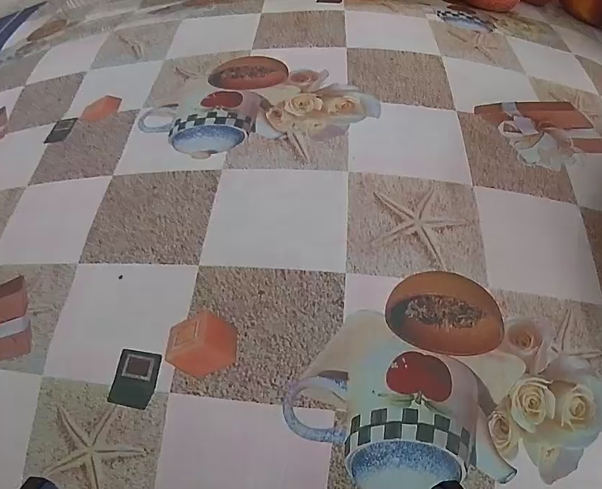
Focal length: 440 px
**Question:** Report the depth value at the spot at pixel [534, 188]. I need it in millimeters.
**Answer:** Close to 220 millimeters.

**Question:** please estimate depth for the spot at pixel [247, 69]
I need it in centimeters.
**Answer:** Roughly 28.6 centimeters from the viewpoint.

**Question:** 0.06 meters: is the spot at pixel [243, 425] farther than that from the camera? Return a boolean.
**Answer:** True

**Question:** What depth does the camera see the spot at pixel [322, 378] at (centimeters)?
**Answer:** The spot at pixel [322, 378] sits about 16.4 centimeters away.

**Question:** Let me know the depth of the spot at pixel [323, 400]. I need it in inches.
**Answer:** 6.2 inches.

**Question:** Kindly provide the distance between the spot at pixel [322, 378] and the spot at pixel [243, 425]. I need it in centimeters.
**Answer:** The distance is about 3.6 centimeters.

